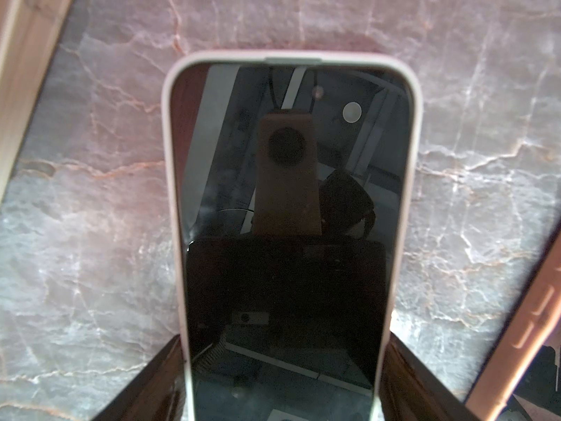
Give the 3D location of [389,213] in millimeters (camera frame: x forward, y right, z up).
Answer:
(79, 37, -1)

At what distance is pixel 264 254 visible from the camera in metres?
0.080

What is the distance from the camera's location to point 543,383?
0.094 meters

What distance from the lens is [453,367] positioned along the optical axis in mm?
99

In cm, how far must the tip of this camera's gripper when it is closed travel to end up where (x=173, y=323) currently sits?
4.4

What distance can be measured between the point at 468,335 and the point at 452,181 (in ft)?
0.199

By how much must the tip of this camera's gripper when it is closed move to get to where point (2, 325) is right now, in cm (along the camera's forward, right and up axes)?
(0.1, -11.4, 0.6)

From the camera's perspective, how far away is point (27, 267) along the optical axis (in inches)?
3.59

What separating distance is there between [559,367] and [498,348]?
2.3cm

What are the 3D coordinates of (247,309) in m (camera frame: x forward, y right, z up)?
(0.082, -0.011, -0.032)

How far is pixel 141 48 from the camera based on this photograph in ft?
0.246

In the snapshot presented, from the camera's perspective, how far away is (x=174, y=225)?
0.081m

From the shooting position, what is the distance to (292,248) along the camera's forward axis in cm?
7.9

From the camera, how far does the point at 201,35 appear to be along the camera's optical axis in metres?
0.074

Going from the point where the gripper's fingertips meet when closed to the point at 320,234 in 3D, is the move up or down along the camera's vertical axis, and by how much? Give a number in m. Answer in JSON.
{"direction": "up", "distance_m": 0.042}

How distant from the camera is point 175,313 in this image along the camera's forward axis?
0.311 feet

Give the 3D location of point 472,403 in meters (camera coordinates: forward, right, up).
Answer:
(0.101, 0.082, -0.078)

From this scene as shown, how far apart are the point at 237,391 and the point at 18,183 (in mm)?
106

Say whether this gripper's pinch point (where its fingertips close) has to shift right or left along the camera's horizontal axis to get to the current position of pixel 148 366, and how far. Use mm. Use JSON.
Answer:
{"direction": "left", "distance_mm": 42}

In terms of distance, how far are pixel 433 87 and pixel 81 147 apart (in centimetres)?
11.9

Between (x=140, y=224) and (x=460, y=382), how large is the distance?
0.473 ft
